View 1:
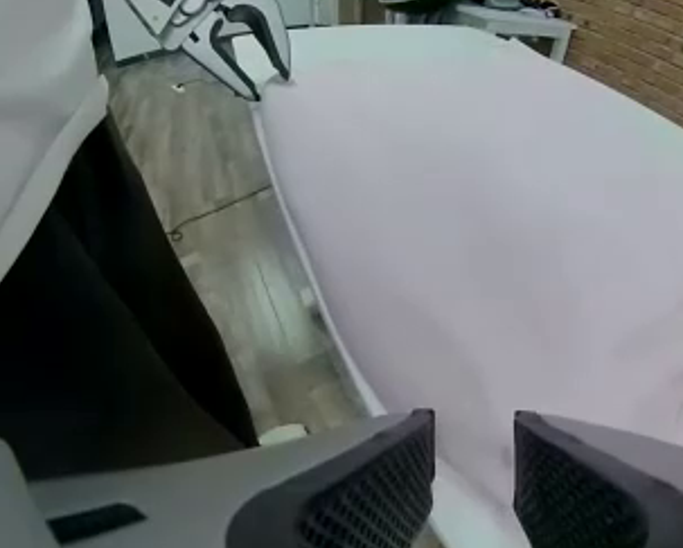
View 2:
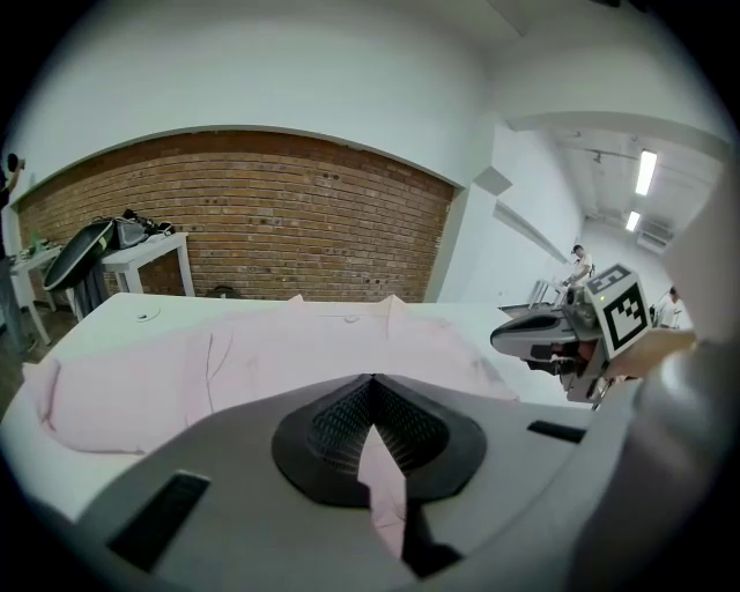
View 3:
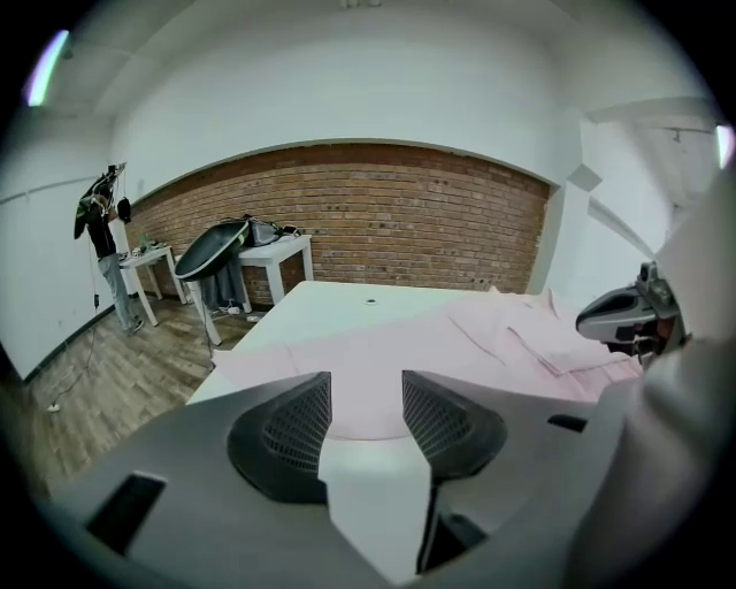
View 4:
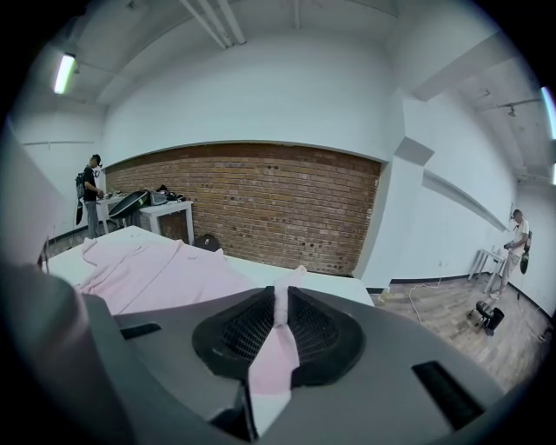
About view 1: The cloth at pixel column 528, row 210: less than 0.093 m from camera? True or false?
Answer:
False.
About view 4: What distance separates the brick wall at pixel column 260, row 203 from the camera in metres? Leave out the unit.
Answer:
1.357
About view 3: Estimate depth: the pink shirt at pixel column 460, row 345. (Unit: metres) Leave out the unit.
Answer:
0.246
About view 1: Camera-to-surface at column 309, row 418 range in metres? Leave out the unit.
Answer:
0.931
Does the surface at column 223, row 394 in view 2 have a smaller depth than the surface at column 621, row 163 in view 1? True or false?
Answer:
True.
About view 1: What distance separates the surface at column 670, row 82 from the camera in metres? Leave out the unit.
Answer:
0.796
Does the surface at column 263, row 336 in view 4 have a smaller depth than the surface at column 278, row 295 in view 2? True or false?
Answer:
True.
